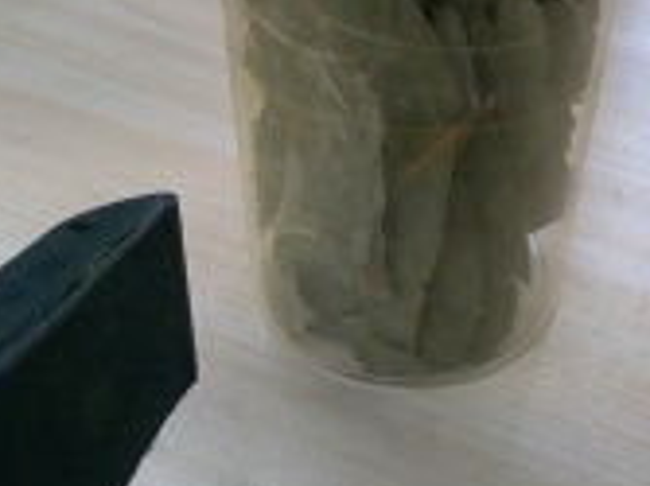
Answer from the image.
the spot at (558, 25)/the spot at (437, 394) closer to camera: spot at (558, 25)
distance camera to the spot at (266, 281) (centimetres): 16.8
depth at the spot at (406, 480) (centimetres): 14.8
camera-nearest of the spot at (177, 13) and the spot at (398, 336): spot at (398, 336)
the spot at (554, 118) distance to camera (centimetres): 13.3
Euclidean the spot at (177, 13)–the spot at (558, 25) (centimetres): 17.9
